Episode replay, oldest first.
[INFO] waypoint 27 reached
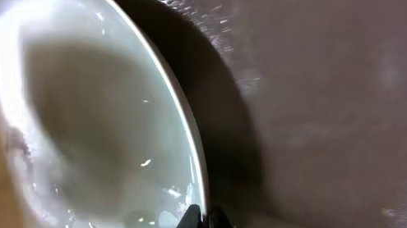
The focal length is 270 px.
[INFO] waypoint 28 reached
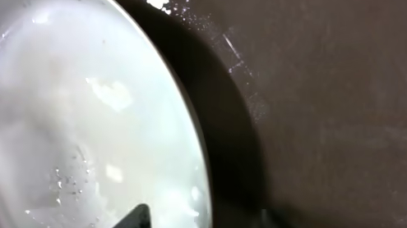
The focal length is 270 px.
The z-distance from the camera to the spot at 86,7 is 0.11 metres.
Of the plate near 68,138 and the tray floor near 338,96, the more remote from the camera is the plate.
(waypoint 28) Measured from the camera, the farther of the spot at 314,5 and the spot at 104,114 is the spot at 104,114.
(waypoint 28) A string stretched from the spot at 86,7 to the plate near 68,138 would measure 0.06 metres.
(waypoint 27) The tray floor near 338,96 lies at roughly 0.08 metres from the camera.
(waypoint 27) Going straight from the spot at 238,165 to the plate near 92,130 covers 0.07 metres.
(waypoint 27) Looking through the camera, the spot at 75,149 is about 0.14 metres away.
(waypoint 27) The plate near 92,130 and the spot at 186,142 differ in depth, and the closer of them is the spot at 186,142.
